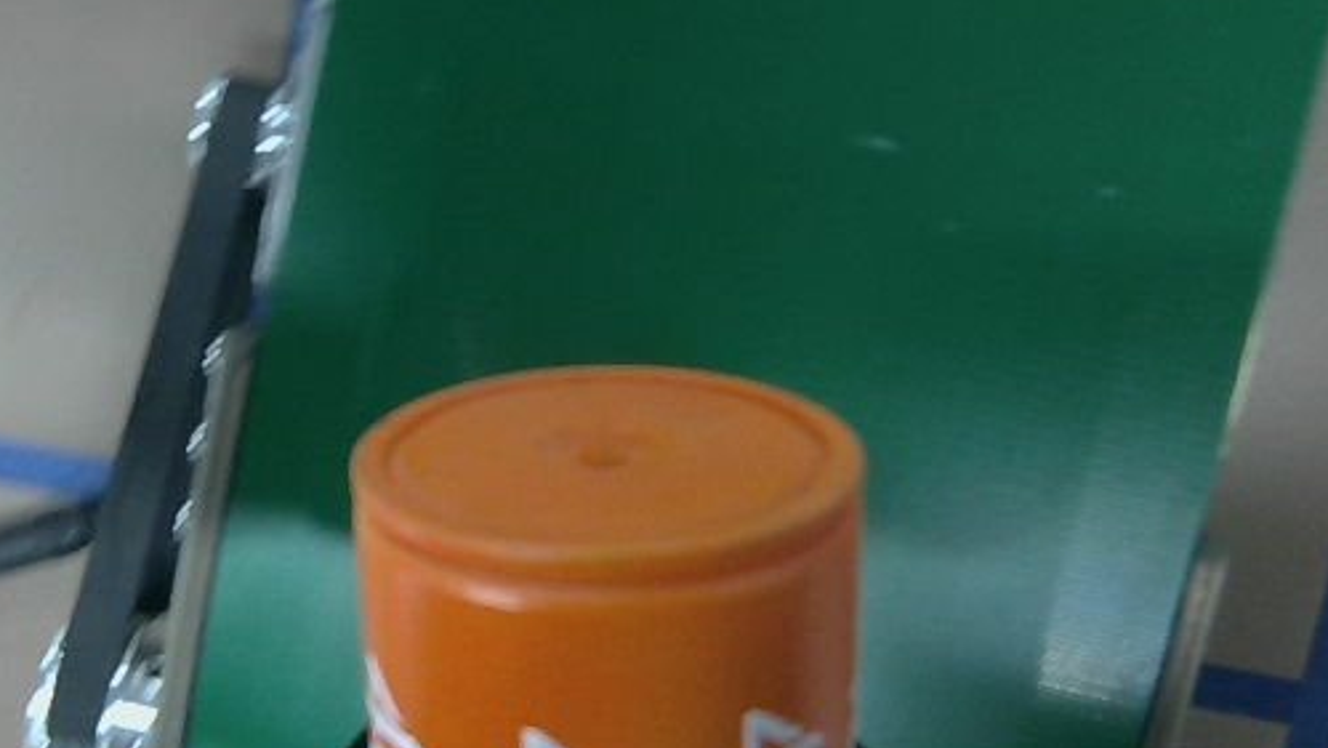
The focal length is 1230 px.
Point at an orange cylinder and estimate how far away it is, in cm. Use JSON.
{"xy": [610, 549], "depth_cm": 9.8}
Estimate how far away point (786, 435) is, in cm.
12.0
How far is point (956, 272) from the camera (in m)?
0.188
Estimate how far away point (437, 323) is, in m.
0.197
